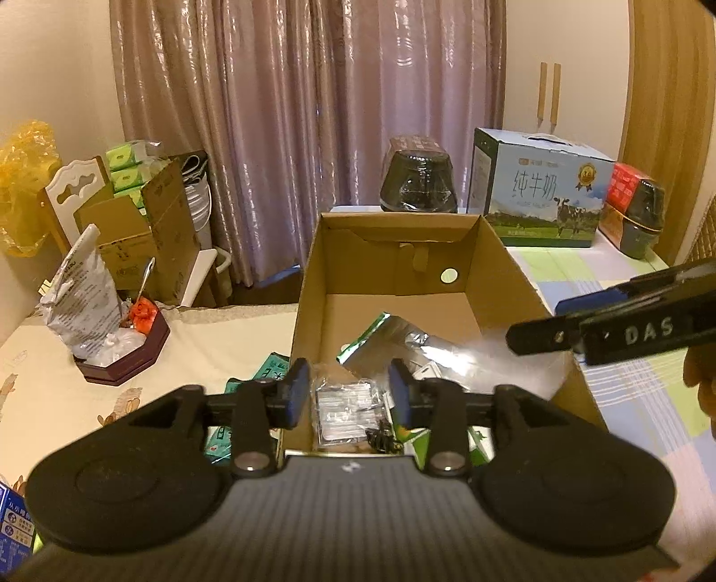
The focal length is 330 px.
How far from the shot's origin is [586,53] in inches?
24.19

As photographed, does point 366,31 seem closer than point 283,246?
Yes

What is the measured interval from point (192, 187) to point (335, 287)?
1.031 meters

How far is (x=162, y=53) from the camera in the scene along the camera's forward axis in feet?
3.557

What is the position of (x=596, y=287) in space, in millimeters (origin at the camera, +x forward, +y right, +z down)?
(480, 437, 5)

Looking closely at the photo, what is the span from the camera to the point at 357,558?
0.037 metres

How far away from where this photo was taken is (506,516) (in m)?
0.042

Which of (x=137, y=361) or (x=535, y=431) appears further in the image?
(x=137, y=361)

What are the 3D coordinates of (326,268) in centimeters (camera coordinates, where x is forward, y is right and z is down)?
(44.8, -3.5, -2.1)

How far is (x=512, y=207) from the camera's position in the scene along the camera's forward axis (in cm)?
53.8

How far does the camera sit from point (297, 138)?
4.548 ft

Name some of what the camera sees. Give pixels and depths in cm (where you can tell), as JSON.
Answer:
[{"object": "dark domed container", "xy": [419, 179], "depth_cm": 47.2}, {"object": "silver foil bag", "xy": [403, 345], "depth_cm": 33.2}, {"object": "black cable", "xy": [381, 437]}, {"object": "dark red tray", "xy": [121, 363], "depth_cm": 66.0}, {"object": "clear packet", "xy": [345, 403]}, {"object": "milk carton box", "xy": [542, 188], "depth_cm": 51.1}]

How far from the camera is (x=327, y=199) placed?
1.522 meters

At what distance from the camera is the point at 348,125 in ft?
4.354

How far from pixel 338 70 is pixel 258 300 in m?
1.158

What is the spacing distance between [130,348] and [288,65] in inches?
47.89

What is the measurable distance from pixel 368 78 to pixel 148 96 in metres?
1.071

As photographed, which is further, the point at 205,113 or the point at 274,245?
the point at 274,245
